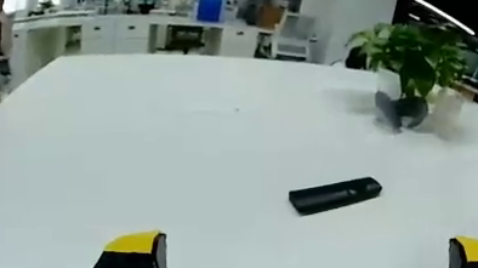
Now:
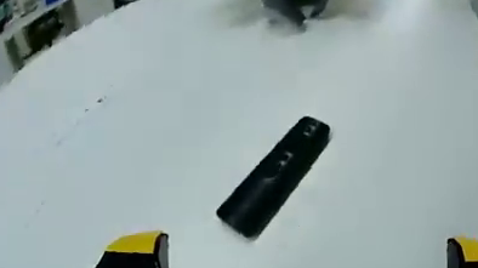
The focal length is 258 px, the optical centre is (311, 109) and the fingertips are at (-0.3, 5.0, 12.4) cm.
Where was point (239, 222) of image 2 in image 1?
[300, 202]
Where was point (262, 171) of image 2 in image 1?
[329, 189]
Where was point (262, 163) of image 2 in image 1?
[330, 185]
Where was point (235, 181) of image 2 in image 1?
[309, 188]
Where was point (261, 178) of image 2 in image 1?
[327, 193]
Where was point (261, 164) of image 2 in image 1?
[329, 185]
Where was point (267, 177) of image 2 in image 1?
[331, 194]
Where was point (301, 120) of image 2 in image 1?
[366, 178]
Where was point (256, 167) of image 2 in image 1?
[326, 185]
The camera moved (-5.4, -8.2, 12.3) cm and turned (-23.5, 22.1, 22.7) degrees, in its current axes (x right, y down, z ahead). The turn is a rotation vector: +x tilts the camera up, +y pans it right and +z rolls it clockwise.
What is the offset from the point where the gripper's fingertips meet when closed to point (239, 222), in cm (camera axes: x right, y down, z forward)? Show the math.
In image 1: (300, 202)
Lens distortion: significant, but it mostly cancels in the depth
Corrected for the turn = (300, 202) rotated by (23.5, -22.1, -22.7) degrees = (216, 114)
Shift in y = 114 − 222 = -108 px
Pixels from centre = 114 − 109 = 5 px
Depth = (focal length × move down − pixels from centre × move ahead) ÷ shift = (258 × (-8.2) − 5 × 12.3) ÷ (-108) = (-2115.6 − 61.5) ÷ (-108) = -2177.1 ÷ (-108) = 20.2 cm
Right of the camera ≈ -6.3 cm
Down from the camera ≈ 9.8 cm
Offset = (right, down, depth) − fingertips = (-6.3, 9.8, 20.2) − (-0.3, 5.0, 12.4) = (-6.0, 4.8, 7.8) cm
Between the fingers? no
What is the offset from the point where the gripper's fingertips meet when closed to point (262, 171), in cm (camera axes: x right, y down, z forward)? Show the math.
In image 1: (329, 189)
Lens distortion: small
Corrected for the turn = (329, 189) rotated by (23.5, -22.1, -22.7) degrees = (238, 90)
Shift in y = 90 − 171 = -81 px
Pixels from centre = 90 − 109 = -19 px
Depth = (focal length × move down − pixels from centre × move ahead) ÷ shift = (258 × (-8.2) − (-19) × 12.3) ÷ (-81) = (-2115.6 − (-233.7)) ÷ (-81) = -1881.9 ÷ (-81) = 23.2 cm
Right of the camera ≈ -4.6 cm
Down from the camera ≈ 5.8 cm
Offset = (right, down, depth) − fingertips = (-4.6, 5.8, 23.2) − (-0.3, 5.0, 12.4) = (-4.3, 0.8, 10.8) cm
Between the fingers? no
